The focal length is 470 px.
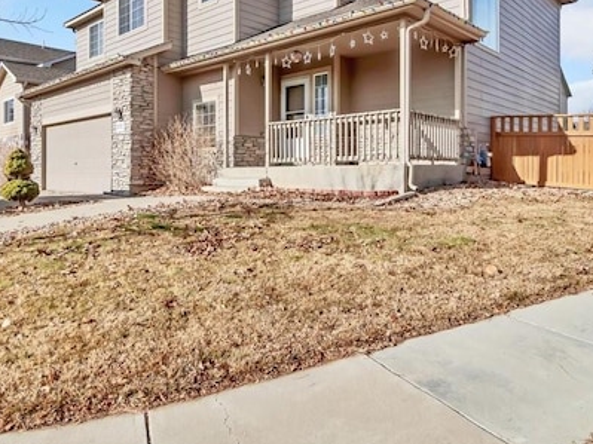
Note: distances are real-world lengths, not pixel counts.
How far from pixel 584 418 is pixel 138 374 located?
7.69 feet

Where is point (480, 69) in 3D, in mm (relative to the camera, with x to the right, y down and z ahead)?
(4481, -3743, 11290)

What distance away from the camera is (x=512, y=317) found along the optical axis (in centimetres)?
373

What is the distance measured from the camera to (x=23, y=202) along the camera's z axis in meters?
10.4

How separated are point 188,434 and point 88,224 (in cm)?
523

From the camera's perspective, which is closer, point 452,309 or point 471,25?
point 452,309

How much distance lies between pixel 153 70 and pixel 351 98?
6066mm

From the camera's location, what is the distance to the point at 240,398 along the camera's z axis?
8.50ft

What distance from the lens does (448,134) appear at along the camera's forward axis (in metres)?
10.3

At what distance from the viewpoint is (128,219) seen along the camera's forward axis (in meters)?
7.09

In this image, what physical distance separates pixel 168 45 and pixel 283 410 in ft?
44.5

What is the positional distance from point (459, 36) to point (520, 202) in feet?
13.3

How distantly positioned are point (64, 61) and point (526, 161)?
78.4 feet

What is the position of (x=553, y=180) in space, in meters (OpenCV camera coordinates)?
(5.83, -0.97, 10.73)

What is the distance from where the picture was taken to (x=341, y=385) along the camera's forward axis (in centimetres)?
272

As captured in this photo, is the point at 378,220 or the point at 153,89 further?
the point at 153,89

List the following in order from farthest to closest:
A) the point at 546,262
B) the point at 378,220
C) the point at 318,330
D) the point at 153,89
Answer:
the point at 153,89 → the point at 378,220 → the point at 546,262 → the point at 318,330

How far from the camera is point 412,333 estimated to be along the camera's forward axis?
3.41 meters

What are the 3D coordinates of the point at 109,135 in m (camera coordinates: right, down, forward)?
(-5.86, -2.72, 14.52)

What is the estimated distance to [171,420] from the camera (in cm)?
239

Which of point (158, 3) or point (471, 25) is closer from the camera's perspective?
point (471, 25)

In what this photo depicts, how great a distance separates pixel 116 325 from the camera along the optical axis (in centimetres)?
339

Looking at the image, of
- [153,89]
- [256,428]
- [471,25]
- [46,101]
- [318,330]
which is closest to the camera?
[256,428]
